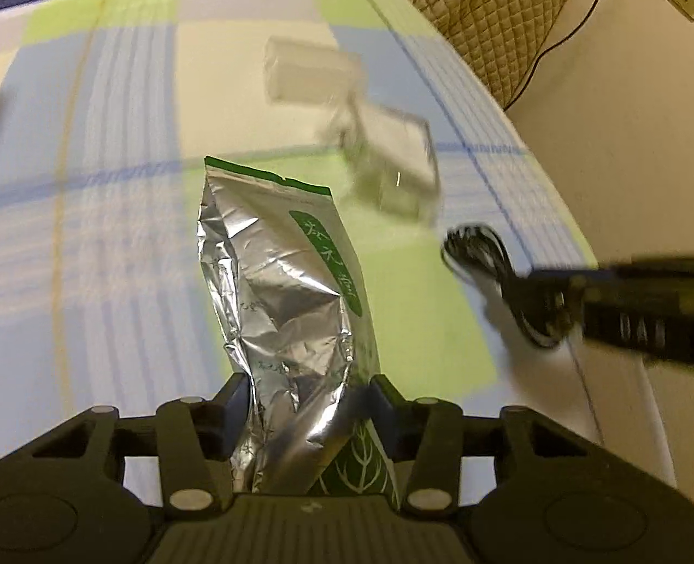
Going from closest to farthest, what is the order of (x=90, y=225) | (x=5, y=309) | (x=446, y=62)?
(x=5, y=309) < (x=90, y=225) < (x=446, y=62)

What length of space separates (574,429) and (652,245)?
24.77 inches

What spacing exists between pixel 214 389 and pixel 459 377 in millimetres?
130

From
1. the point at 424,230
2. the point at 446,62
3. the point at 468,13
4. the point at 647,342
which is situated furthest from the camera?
the point at 468,13

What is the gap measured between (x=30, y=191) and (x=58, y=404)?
0.414 feet

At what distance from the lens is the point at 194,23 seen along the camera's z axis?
0.932 feet

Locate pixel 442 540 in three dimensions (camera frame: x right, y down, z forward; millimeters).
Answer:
(15, 38, 51)

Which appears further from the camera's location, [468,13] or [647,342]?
[468,13]

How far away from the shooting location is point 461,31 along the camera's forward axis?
63.8cm

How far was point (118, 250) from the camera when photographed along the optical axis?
185mm

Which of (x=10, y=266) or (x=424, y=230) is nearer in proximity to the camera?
(x=10, y=266)

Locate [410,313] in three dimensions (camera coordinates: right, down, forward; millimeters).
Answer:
(35, 18, 225)

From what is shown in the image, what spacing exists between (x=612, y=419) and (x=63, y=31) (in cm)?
54.0

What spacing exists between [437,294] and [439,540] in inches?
7.59

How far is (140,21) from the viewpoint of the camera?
0.267 metres

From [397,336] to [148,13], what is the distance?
340mm

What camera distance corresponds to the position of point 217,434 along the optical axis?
0.326 feet

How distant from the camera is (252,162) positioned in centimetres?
23.7

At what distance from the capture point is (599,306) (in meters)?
0.139

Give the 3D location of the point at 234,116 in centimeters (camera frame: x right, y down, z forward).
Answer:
(-7.4, -11.1, 24.9)

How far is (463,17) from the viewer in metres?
0.607

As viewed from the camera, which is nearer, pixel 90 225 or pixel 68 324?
pixel 68 324

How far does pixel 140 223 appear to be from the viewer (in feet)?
0.642
